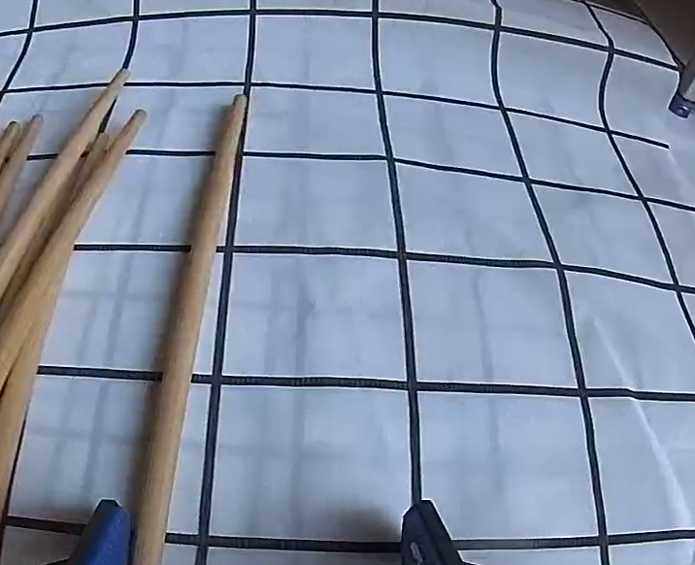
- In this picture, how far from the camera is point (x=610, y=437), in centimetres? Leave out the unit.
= 14.1
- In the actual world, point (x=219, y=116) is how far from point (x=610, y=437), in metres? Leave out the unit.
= 0.154
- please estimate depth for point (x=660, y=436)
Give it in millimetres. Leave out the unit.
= 143
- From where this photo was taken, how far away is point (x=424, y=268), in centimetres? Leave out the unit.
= 16.4
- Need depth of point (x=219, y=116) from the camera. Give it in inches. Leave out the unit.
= 7.6
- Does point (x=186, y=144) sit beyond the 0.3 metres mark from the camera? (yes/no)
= No
